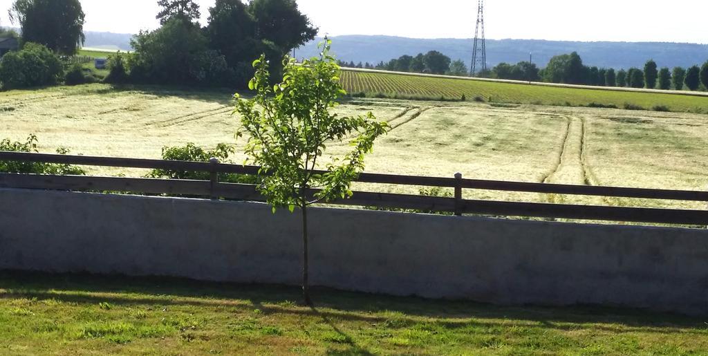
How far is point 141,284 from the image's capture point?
1029 centimetres

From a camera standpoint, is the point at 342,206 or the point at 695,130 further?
the point at 695,130

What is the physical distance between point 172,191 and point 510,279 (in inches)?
215

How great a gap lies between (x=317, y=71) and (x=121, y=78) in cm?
6853

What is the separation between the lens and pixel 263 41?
77.2 metres

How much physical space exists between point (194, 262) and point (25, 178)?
313cm

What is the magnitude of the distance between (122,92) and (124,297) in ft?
186

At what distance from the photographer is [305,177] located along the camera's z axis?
9.05m

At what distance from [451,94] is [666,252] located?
6914 centimetres

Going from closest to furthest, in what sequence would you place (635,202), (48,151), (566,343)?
(566,343)
(635,202)
(48,151)

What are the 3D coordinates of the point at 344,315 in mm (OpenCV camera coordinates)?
(-119, 1754, 8828)

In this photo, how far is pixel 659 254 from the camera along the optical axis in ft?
32.8

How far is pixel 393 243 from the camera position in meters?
10.4

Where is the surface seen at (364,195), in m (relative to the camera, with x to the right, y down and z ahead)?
(0.15, 0.28, 10.70)

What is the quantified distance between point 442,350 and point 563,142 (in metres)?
36.0

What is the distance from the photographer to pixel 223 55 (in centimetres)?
7525

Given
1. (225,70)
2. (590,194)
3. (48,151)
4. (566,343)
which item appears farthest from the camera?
(225,70)

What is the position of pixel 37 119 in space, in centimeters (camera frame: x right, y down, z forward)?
(-1959, -364, 4288)

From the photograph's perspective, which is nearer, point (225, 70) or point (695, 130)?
point (695, 130)

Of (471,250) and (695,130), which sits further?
(695,130)

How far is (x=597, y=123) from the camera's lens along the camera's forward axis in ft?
168

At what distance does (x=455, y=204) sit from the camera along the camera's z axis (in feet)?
34.0

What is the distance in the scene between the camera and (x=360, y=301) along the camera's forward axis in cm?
976
